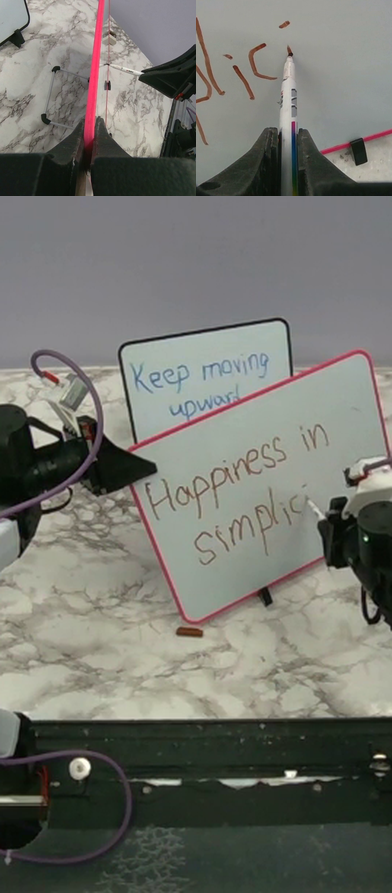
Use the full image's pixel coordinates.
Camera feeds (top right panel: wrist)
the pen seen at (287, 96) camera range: 16.0 cm.
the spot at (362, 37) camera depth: 20.1 cm.
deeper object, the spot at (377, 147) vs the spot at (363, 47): The spot at (377, 147).
